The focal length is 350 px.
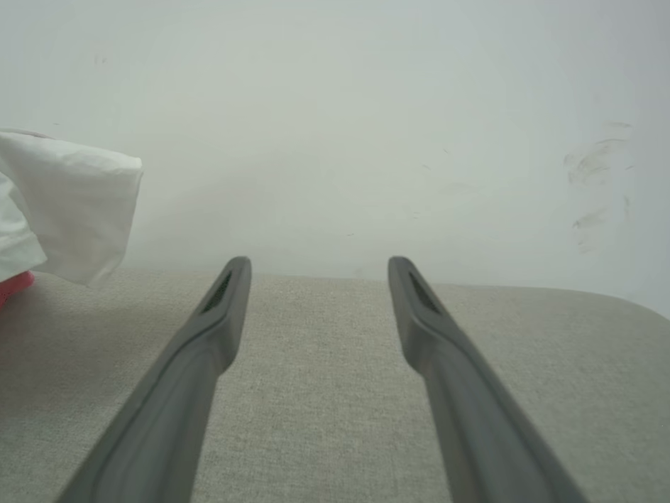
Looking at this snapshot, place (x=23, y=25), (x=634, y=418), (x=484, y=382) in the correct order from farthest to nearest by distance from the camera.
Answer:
(x=23, y=25) → (x=634, y=418) → (x=484, y=382)

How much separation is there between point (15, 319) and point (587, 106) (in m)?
0.73

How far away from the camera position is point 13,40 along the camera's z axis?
0.47m

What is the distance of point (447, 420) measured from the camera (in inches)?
2.68

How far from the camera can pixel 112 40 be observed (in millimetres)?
472

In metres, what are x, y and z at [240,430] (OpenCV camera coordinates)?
(-0.059, 0.113, 0.215)

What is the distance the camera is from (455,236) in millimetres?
572

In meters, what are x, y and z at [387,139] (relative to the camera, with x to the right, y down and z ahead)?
(0.076, -0.166, 0.514)

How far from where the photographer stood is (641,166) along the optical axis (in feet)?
1.68

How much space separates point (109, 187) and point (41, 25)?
19.95 inches

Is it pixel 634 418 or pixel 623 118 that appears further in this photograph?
pixel 623 118

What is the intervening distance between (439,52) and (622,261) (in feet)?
1.47

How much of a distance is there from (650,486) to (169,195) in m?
0.64

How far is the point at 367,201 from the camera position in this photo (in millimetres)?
554

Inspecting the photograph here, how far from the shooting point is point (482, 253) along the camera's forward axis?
58.2 centimetres

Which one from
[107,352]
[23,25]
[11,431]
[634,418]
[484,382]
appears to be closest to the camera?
[484,382]

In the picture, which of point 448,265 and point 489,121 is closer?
point 489,121

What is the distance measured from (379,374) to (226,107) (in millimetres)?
437

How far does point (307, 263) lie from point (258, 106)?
0.870ft

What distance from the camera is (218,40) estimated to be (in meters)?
0.47

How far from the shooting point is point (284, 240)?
0.59m

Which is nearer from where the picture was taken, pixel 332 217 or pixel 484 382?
pixel 484 382

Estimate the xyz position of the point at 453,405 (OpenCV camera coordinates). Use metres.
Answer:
(0.023, 0.029, 0.067)
